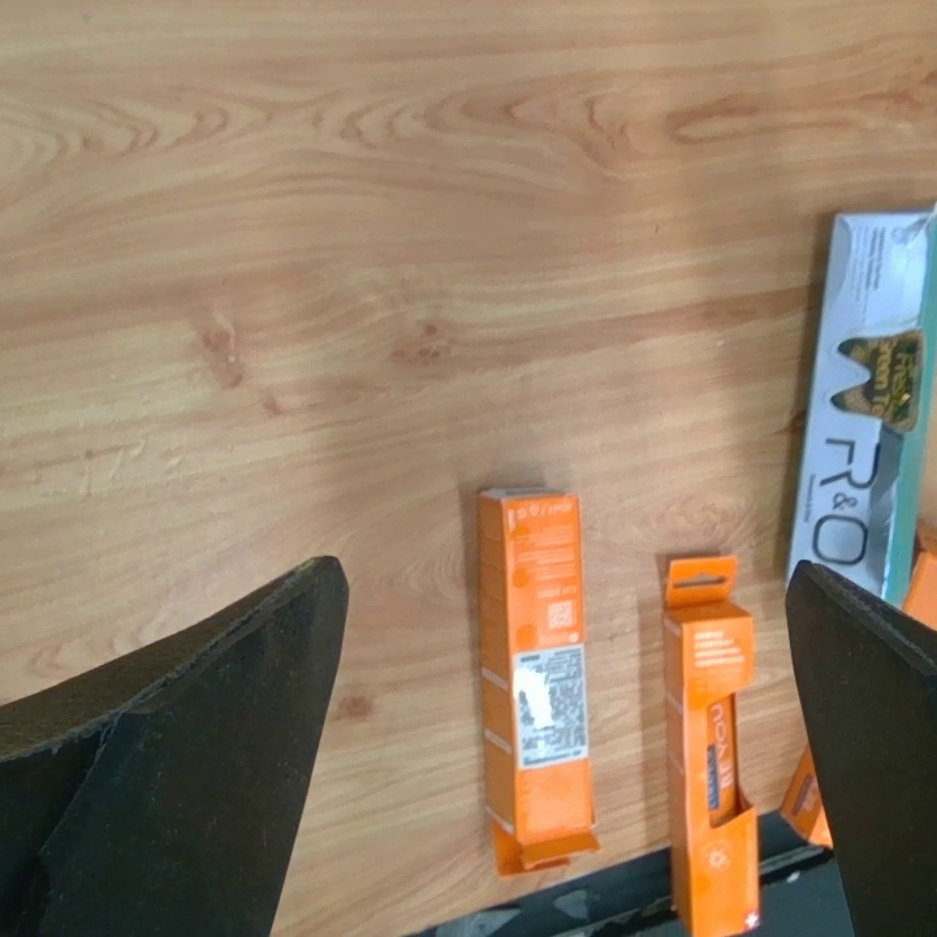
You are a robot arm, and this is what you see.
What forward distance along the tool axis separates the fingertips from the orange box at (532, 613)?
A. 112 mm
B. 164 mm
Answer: A
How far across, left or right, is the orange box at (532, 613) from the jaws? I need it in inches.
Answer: Left 0.7 in
